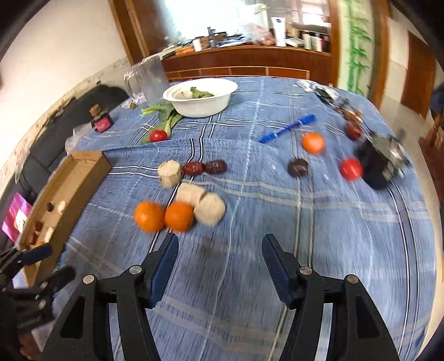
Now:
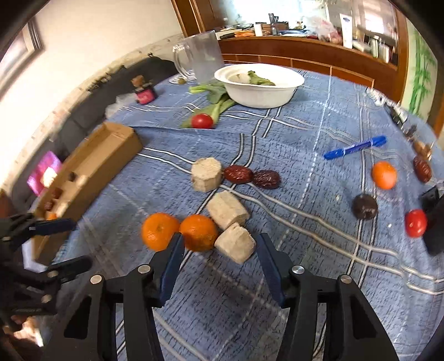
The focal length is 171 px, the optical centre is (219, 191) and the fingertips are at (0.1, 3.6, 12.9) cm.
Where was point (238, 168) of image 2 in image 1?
[192, 164]
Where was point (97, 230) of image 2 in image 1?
[87, 242]
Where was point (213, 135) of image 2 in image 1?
[169, 145]
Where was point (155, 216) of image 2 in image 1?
[141, 206]
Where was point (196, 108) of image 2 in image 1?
[151, 127]
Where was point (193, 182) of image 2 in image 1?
[161, 181]
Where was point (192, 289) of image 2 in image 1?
[178, 261]
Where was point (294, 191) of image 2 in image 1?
[238, 170]
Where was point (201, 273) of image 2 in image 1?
[181, 246]
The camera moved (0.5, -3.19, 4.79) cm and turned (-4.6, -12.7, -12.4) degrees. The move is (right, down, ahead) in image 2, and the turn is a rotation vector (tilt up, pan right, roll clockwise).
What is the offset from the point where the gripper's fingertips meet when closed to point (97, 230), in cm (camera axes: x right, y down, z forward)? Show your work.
In image 1: (87, 242)
Lens distortion: too large to triangulate
Depth ≈ 18.5 cm
Right of the camera ≈ -16.5 cm
Down from the camera ≈ 5.3 cm
From the fingertips = (right, down, depth) - fingertips = (-16.5, 5.3, 18.5) - (0.1, 3.6, 12.9) = (-16.6, 1.7, 5.6) cm
If I closed now, would that point be between the fingertips? no
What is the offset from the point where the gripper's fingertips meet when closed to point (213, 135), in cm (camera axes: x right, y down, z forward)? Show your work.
In image 1: (169, 145)
Lens distortion: small
With the camera's turn undone = (169, 145) rotated by (4.6, 12.7, 12.4) degrees = (219, 126)
Shift in y = 126 - 135 = -9 px, too small to triangulate
Depth ≈ 21.9 cm
Right of the camera ≈ -0.7 cm
Down from the camera ≈ -7.4 cm
From the fingertips = (right, down, depth) - fingertips = (-0.7, -7.4, 21.9) - (0.1, 3.6, 12.9) = (-0.8, -11.0, 9.0) cm
If I closed now, would that point be between the fingertips? no
